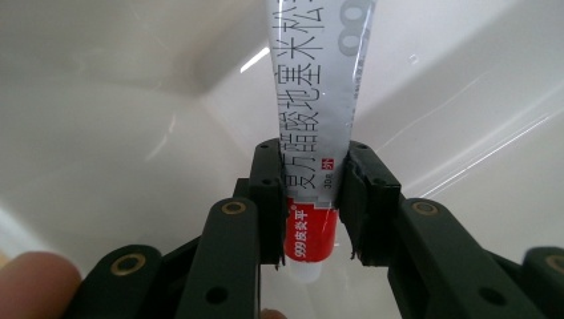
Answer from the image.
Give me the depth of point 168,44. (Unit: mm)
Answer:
159mm from the camera.
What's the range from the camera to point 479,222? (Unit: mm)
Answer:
I'd say 186mm.
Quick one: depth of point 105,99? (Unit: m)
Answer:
Somewhere near 0.169m.
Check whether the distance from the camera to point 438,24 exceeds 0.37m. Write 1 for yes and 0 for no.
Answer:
0
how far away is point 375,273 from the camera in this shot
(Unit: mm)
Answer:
Point 375,273 sits about 199mm away.
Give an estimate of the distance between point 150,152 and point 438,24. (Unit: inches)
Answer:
Close to 7.1in.
